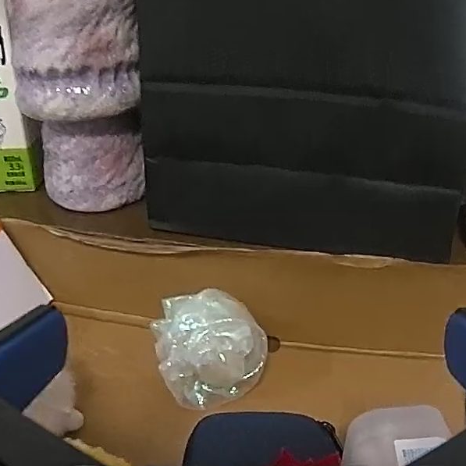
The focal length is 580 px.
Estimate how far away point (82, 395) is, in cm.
32.0
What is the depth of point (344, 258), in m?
0.325
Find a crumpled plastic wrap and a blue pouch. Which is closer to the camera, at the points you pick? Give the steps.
Crumpled plastic wrap: pixel (211, 349), depth ≈ 29.7 cm
Blue pouch: pixel (257, 439), depth ≈ 25.9 cm
Compare the depths: 25.9 < 29.7
Closer: blue pouch
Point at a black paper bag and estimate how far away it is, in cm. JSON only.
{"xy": [308, 25], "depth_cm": 40.5}
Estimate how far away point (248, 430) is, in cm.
26.4
